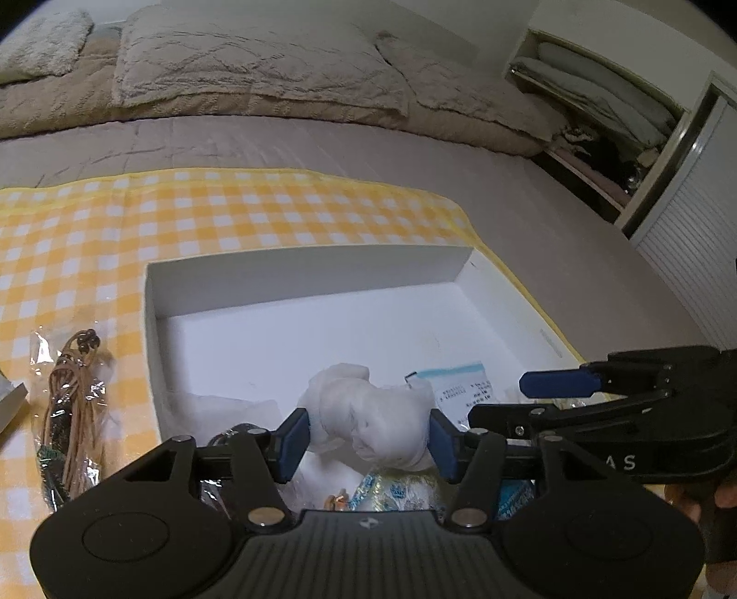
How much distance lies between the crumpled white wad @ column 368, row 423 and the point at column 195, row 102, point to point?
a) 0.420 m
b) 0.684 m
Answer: b
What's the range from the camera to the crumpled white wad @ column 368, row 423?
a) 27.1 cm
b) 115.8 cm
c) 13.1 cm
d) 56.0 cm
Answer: c
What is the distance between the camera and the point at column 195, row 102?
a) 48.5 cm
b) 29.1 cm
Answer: a
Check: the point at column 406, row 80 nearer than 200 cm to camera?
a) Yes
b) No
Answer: a
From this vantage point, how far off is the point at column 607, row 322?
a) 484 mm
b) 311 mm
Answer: a
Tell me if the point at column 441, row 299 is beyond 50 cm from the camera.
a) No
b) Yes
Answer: a
